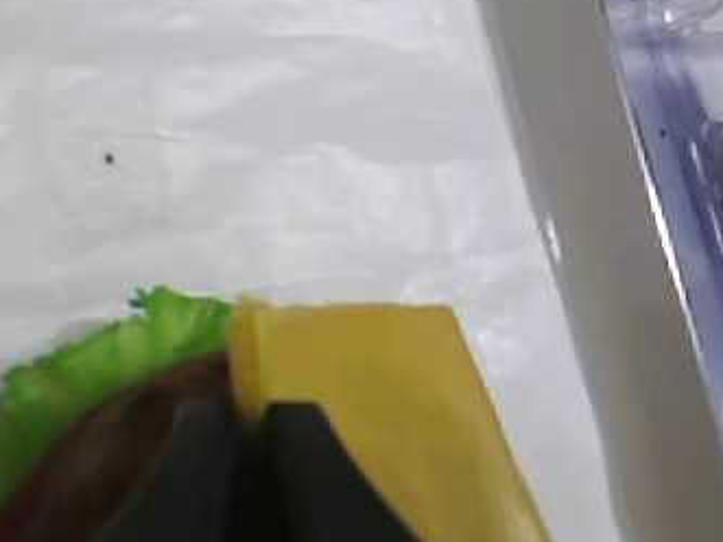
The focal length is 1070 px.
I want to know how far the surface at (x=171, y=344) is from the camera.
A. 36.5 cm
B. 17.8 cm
B
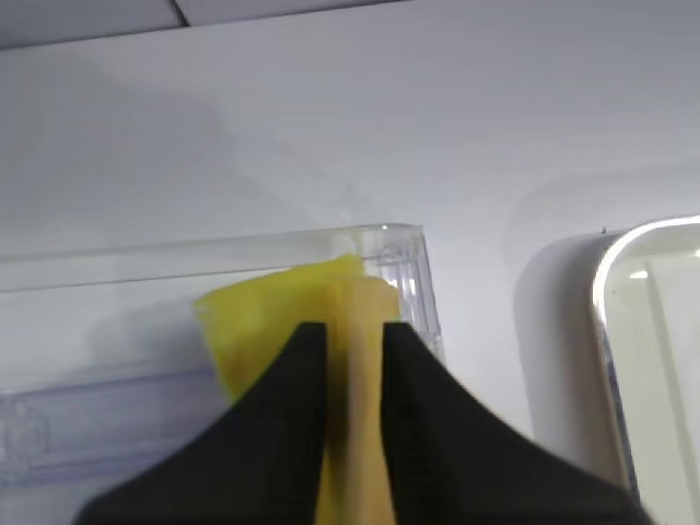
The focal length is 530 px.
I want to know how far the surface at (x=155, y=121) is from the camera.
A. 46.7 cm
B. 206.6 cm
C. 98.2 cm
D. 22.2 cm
D
